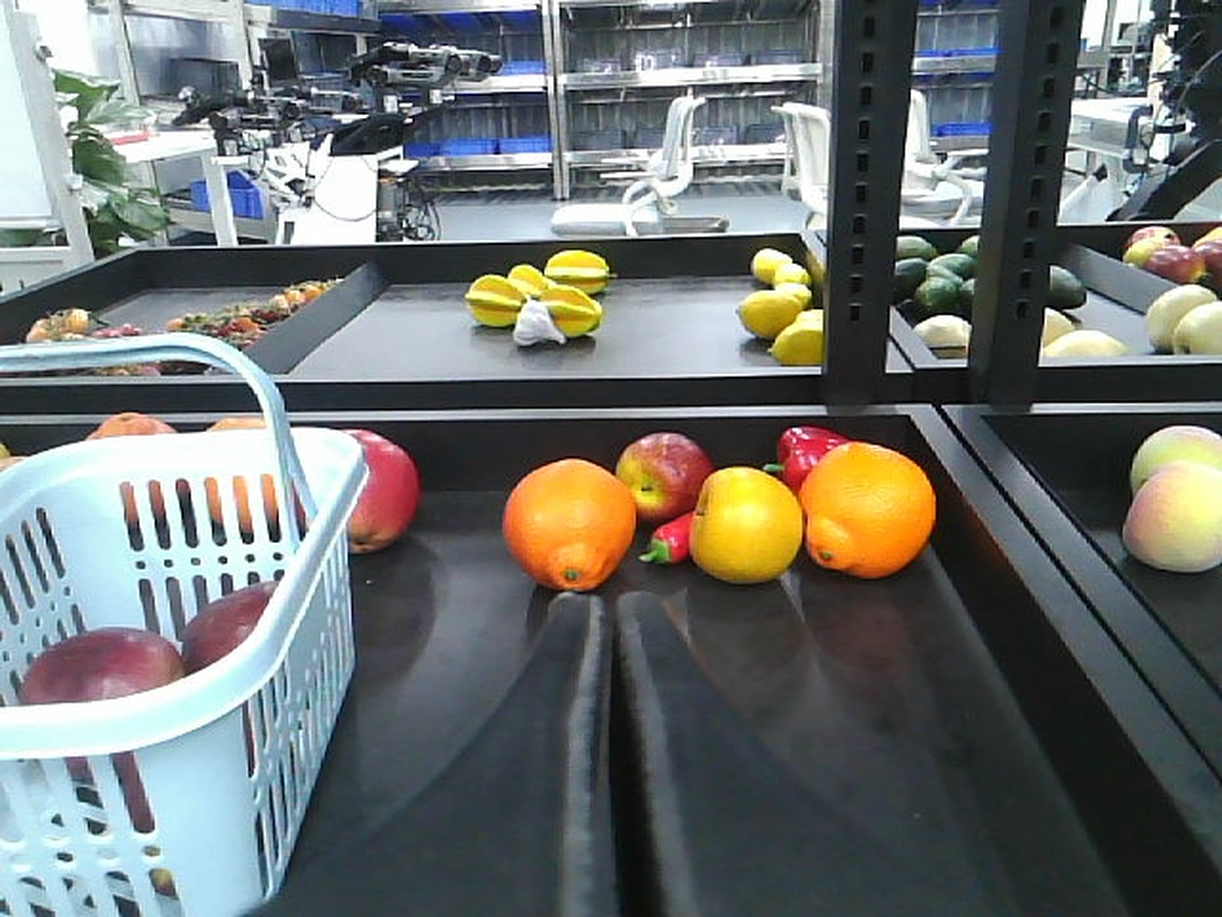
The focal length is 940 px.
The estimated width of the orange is 3.6in.
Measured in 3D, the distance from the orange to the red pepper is 3.5in.
